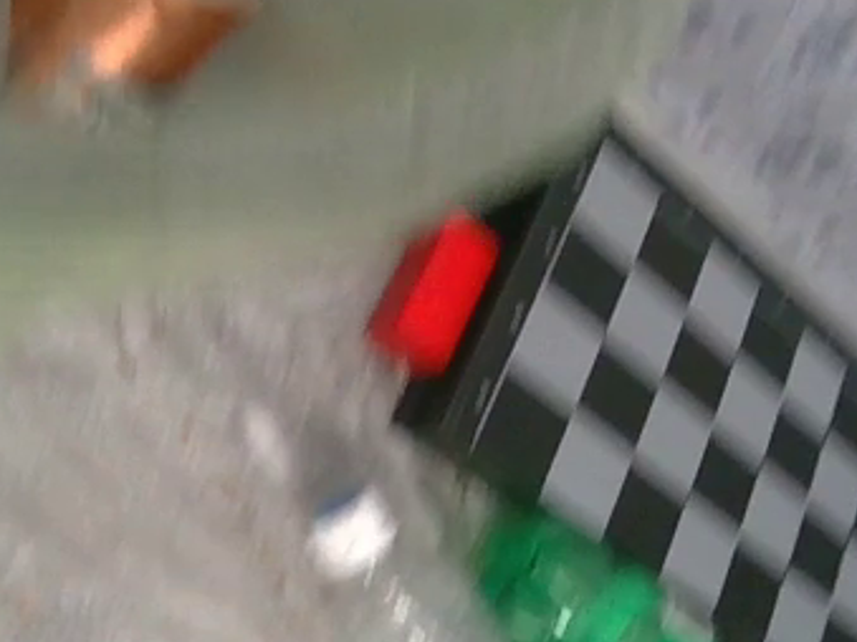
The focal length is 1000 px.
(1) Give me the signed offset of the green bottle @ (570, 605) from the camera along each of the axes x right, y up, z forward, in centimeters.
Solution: (6.3, -9.8, 40.9)
